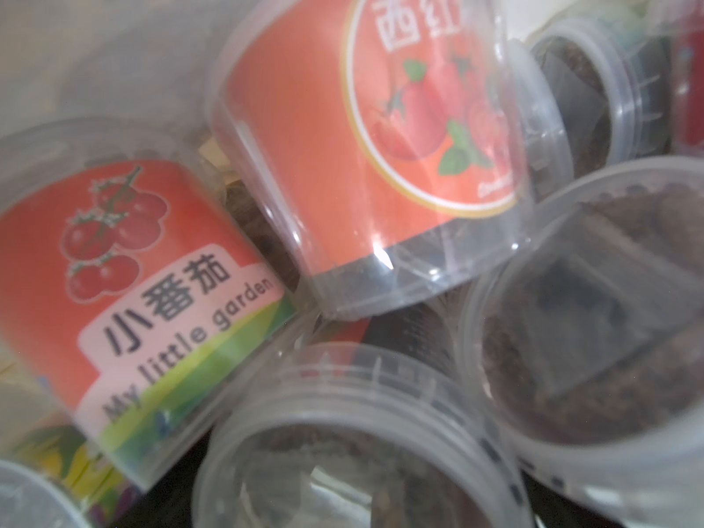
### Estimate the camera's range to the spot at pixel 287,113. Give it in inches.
Roughly 2.4 in

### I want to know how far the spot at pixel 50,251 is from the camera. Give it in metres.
Roughly 0.073 m

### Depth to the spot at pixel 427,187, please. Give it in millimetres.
Roughly 60 mm

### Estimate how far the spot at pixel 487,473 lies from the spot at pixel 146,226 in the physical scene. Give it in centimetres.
Roughly 9.5 cm

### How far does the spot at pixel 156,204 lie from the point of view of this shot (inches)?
Roughly 3.1 in

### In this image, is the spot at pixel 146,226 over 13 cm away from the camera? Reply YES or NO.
NO

